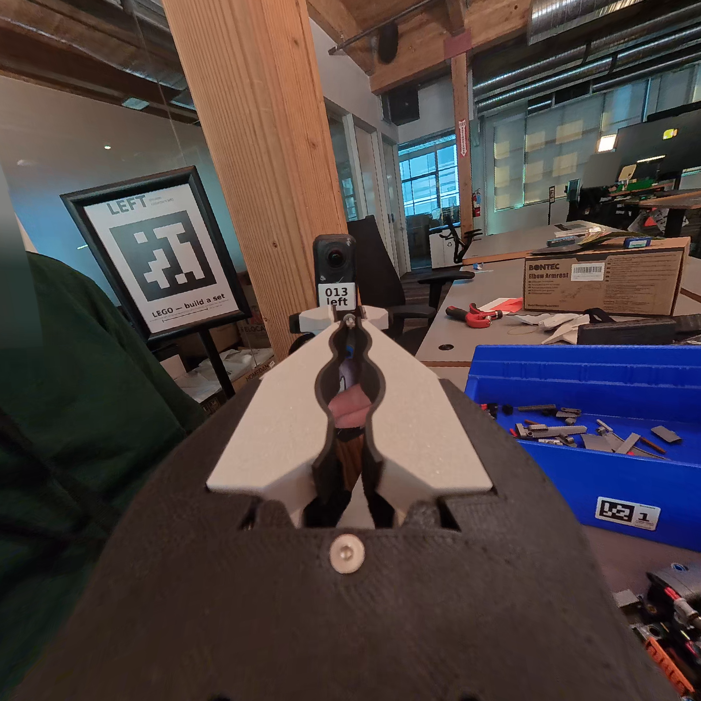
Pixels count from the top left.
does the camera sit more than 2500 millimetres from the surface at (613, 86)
yes
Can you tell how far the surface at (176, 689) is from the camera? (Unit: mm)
37 millimetres or so.
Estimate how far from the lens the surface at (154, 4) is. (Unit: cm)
Approximately 161.3 centimetres.
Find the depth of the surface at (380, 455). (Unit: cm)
Its depth is about 7.1 centimetres.
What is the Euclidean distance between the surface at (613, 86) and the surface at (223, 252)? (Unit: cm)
It's about 745.4 centimetres.
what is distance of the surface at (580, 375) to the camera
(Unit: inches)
Approximately 15.9 inches.
